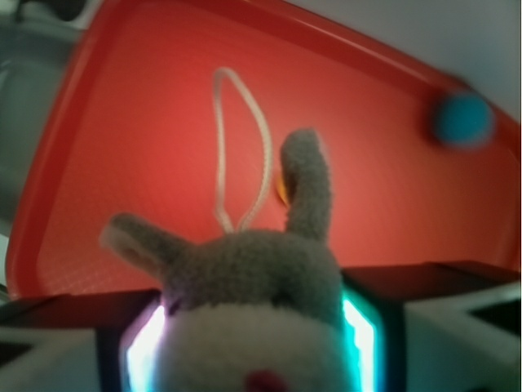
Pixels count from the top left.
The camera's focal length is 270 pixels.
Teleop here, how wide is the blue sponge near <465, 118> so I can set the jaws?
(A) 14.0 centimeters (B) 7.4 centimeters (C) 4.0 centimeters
C
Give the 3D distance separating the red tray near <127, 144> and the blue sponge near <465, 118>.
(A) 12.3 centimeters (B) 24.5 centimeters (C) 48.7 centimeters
B
